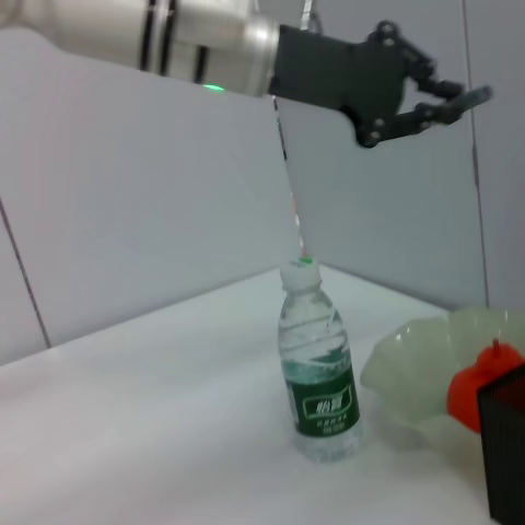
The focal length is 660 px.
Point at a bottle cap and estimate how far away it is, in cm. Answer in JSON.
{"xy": [300, 273], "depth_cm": 52.1}
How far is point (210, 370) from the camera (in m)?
0.77
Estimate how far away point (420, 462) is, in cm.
55.6
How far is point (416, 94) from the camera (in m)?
0.77
